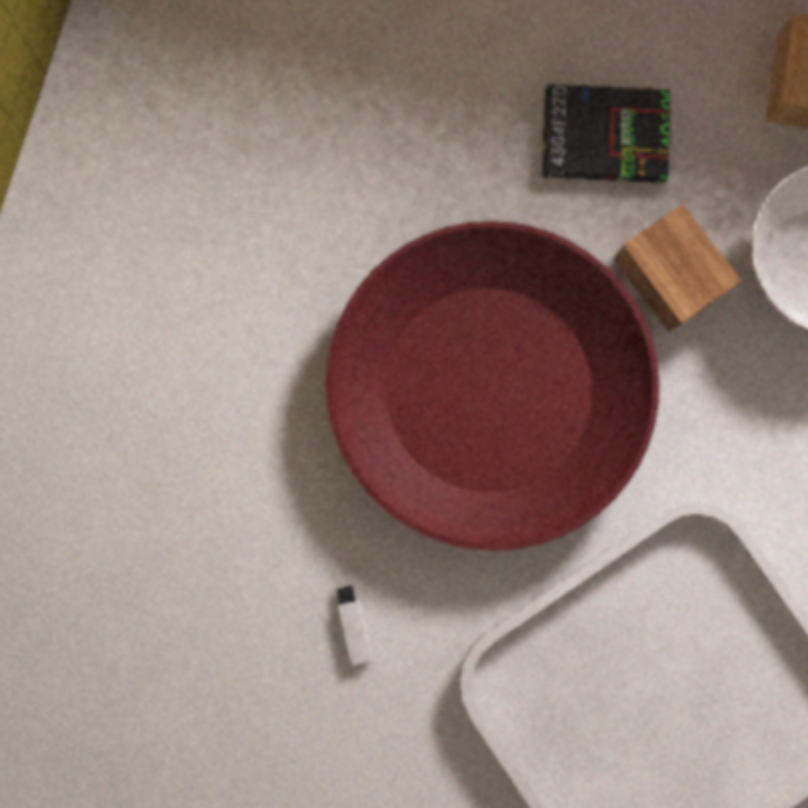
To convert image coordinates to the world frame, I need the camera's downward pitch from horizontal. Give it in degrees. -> 81 deg.
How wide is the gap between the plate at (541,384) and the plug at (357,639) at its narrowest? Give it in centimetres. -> 6 cm.
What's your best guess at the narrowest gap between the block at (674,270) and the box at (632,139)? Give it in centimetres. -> 3 cm.
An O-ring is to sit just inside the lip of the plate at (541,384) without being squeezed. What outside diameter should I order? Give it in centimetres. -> 22 cm.
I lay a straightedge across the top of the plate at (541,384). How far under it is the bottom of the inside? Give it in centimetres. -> 3 cm.
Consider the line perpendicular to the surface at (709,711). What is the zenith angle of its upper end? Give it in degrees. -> 0 deg.
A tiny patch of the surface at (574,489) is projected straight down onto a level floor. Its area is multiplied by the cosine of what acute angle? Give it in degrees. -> 35 deg.
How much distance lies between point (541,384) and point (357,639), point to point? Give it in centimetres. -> 22 cm.
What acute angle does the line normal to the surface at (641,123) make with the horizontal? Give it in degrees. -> 90 deg.
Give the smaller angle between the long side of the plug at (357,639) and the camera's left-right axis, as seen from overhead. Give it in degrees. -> 77 deg.
